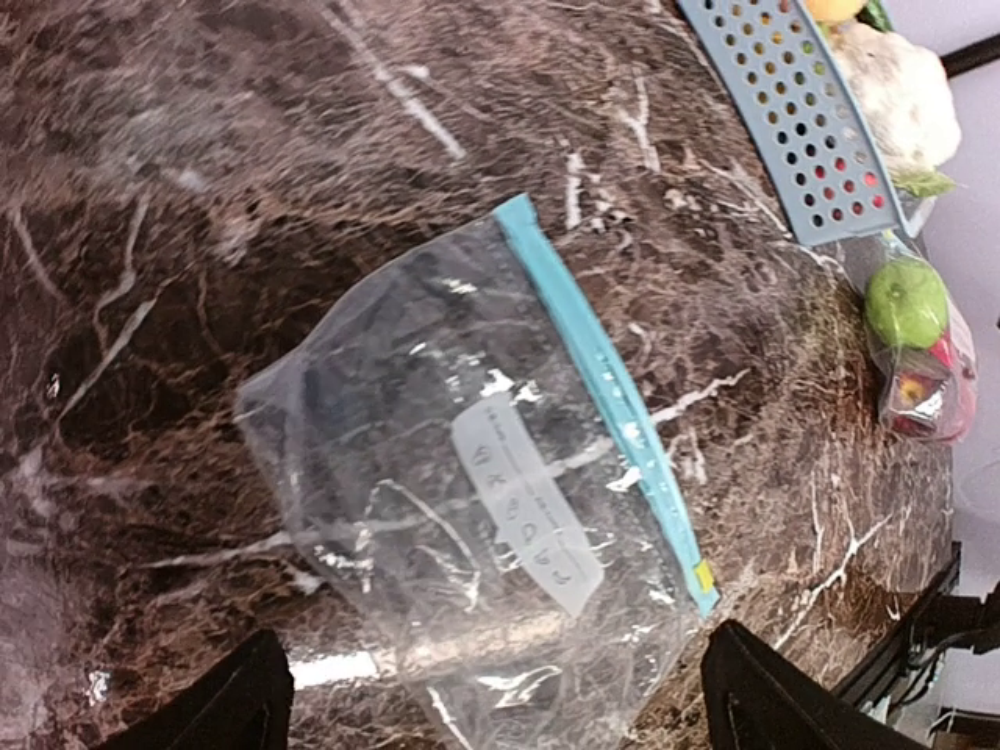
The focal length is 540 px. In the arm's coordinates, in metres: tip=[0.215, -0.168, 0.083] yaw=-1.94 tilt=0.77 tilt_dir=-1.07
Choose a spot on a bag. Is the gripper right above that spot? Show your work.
Bag: at (439, 438)
Going straight down, the gripper lands at: (371, 582)
Error right in the picture ≈ 0.024 m
Error up in the picture ≈ 0.046 m
Picture right, in the arm's axes = (cos(yaw), sin(yaw)) = (cos(-1.94), sin(-1.94)) = (-0.361, -0.933)
Picture up, in the arm's axes = (-sin(yaw), cos(yaw)) = (0.933, -0.361)
Move = error right × picture right + error up × picture up = 0.024 × (-0.361, -0.933) + 0.046 × (0.933, -0.361) = (0.034, -0.039) m
New position = tip + move = (0.215, -0.168) + (0.034, -0.039) = (0.249, -0.207) m
Length of the move = √(0.034² + (-0.039)²) = 0.052 m
Lined up (within 0.02 m)? 0.052 ≥ 0.02, so no
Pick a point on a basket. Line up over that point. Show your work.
Basket: at (772, 58)
Going straight down, the gripper lands at: (371, 582)
Error right in the picture ≈ 0.226 m
Error up in the picture ≈ 0.273 m
Picture right, in the arm's axes = (cos(yaw), sin(yaw)) = (cos(-1.94), sin(-1.94)) = (-0.361, -0.933)
Picture up, in the arm's axes = (-sin(yaw), cos(yaw)) = (0.933, -0.361)
Move = error right × picture right + error up × picture up = 0.226 × (-0.361, -0.933) + 0.273 × (0.933, -0.361) = (0.173, -0.309) m
New position = tip + move = (0.215, -0.168) + (0.173, -0.309) = (0.388, -0.477) m
Length of the move = √(0.173² + (-0.309)²) = 0.354 m
Lined up to begin with (within 0.02 m)? 0.354 ≥ 0.02, so no
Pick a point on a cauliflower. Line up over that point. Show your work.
Cauliflower: at (897, 78)
Going straight down, the gripper lands at: (371, 582)
Error right in the picture ≈ 0.253 m
Error up in the picture ≈ 0.238 m
Picture right, in the arm's axes = (cos(yaw), sin(yaw)) = (cos(-1.94), sin(-1.94)) = (-0.361, -0.933)
Picture up, in the arm's axes = (-sin(yaw), cos(yaw)) = (0.933, -0.361)
Move = error right × picture right + error up × picture up = 0.253 × (-0.361, -0.933) + 0.238 × (0.933, -0.361) = (0.131, -0.322) m
New position = tip + move = (0.215, -0.168) + (0.131, -0.322) = (0.346, -0.490) m
Length of the move = √(0.131² + (-0.322)²) = 0.348 m
Lined up to begin with (within 0.02 m)? 0.348 ≥ 0.02, so no
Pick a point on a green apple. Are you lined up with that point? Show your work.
Green apple: at (908, 292)
Going straight down, the gripper lands at: (371, 582)
Error right in the picture ≈ 0.385 m
Error up in the picture ≈ 0.144 m
Picture right, in the arm's axes = (cos(yaw), sin(yaw)) = (cos(-1.94), sin(-1.94)) = (-0.361, -0.933)
Picture up, in the arm's axes = (-sin(yaw), cos(yaw)) = (0.933, -0.361)
Move = error right × picture right + error up × picture up = 0.385 × (-0.361, -0.933) + 0.144 × (0.933, -0.361) = (-0.005, -0.411) m
New position = tip + move = (0.215, -0.168) + (-0.005, -0.411) = (0.210, -0.579) m
Length of the move = √((-0.005)² + (-0.411)²) = 0.411 m
Lined up (within 0.02 m)? 0.411 ≥ 0.02, so no
